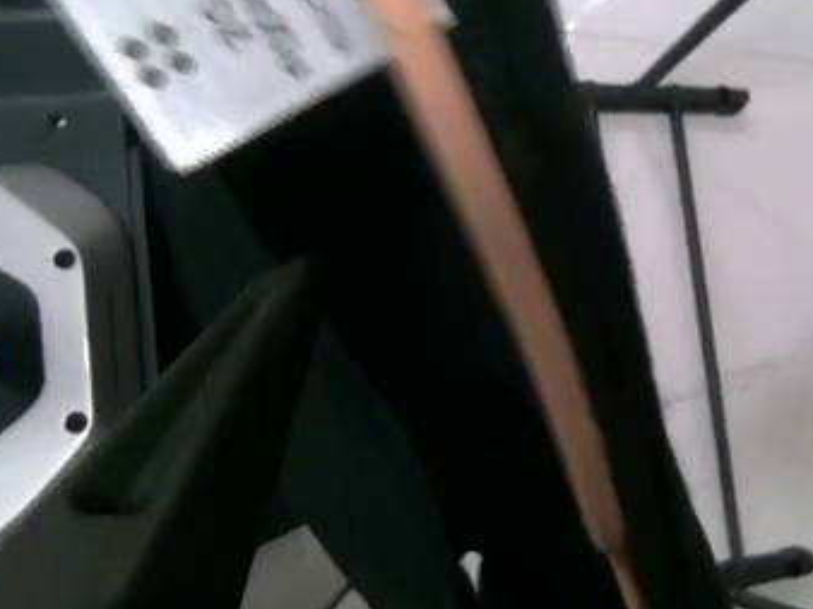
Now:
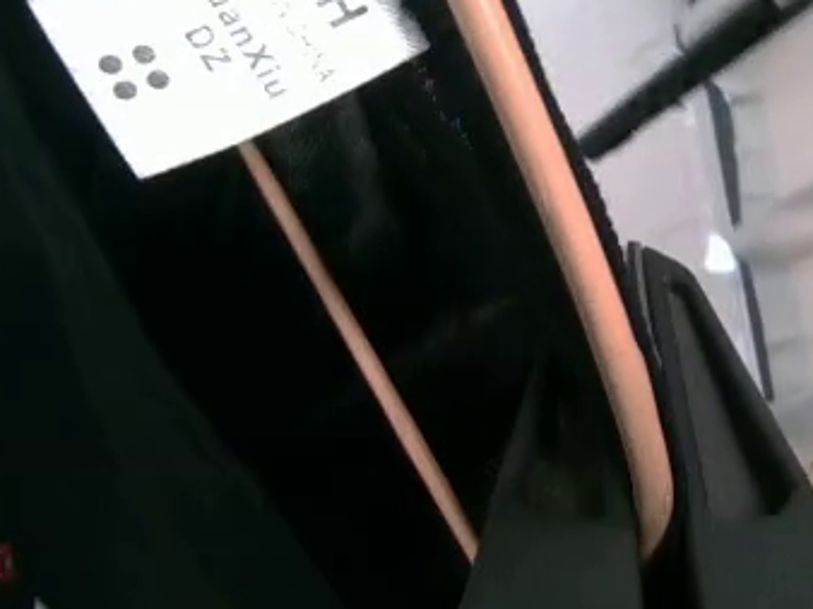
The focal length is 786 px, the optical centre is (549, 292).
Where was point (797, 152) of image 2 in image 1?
out of view
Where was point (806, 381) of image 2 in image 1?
out of view
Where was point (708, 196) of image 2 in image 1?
out of view
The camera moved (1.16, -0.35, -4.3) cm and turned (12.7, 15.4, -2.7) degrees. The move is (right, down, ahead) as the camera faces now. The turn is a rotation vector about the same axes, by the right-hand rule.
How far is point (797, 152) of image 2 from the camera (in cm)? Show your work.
In image 1: out of view, so can't triangulate
Estimated depth: about 166.8 cm
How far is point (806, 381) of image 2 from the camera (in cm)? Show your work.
In image 1: out of view, so can't triangulate
Estimated depth: about 156.5 cm
